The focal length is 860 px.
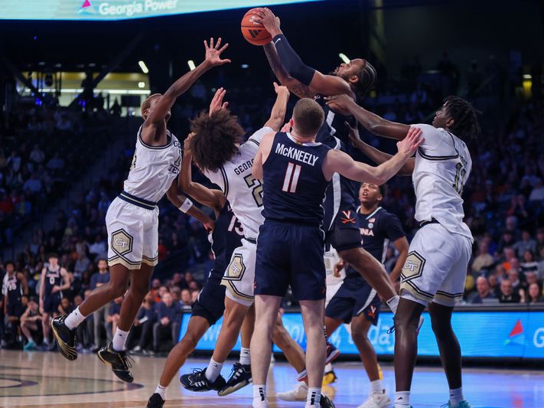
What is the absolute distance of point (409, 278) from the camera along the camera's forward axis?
21.9ft

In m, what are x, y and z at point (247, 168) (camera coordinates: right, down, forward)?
(-0.21, -0.31, 7.40)

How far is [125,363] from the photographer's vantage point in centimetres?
811

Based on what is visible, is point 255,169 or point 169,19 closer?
point 255,169

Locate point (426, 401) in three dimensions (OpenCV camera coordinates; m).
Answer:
(1.52, 1.94, 8.44)

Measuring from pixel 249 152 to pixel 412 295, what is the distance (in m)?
1.92

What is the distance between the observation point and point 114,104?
93.9 ft

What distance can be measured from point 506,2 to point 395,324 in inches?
662

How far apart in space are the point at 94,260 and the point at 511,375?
39.8ft

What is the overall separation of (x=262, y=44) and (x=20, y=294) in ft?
44.6

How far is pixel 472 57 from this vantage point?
1094 inches

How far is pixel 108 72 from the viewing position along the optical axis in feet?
94.9

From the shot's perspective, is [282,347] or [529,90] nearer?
[282,347]

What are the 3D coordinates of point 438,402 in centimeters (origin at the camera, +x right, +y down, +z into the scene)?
(162, 194, 837)

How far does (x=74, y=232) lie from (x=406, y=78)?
35.1 ft

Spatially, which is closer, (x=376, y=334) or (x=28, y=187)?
(x=376, y=334)

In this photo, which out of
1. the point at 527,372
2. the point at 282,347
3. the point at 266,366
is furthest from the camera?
the point at 527,372

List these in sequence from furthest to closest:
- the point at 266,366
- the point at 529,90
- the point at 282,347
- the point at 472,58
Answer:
the point at 472,58
the point at 529,90
the point at 282,347
the point at 266,366

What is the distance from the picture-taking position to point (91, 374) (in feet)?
37.6

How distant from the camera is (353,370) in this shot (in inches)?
520

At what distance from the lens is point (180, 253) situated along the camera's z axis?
21308 mm

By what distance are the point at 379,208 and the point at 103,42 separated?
23.5 metres

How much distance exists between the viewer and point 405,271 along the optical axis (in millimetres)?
6725
